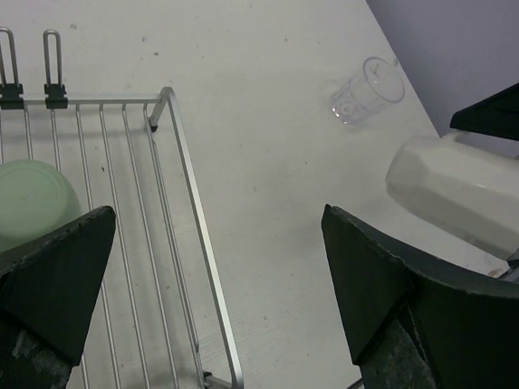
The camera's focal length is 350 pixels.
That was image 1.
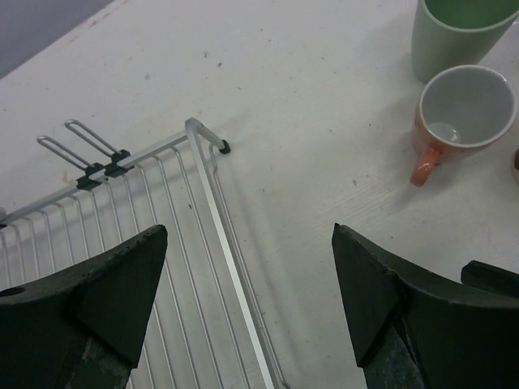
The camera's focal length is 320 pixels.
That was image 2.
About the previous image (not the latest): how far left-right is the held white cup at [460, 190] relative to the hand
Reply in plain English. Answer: In the left-right direction, the held white cup at [460, 190] is displaced from the claw by 18.7 cm to the right.
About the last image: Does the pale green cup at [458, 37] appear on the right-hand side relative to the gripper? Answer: Yes.
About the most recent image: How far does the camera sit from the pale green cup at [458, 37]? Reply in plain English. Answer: The pale green cup at [458, 37] sits 24.5 cm from the camera.
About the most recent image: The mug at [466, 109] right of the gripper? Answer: Yes.
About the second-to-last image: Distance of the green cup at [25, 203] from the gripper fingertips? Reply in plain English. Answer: The distance from the fingertips to the green cup at [25, 203] is 14.0 cm.
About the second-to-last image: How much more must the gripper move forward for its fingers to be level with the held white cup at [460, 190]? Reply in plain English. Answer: Along where the gripper points, the separation between its tips and the held white cup at [460, 190] is 9.2 cm.
